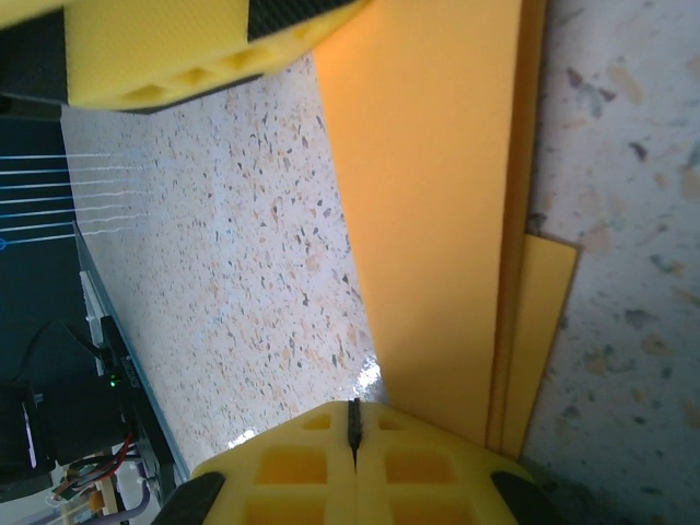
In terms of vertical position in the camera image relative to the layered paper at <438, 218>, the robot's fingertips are further down.
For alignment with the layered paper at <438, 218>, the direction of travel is right.
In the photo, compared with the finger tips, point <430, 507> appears lower.
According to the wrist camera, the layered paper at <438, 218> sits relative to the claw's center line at 50 millimetres up.
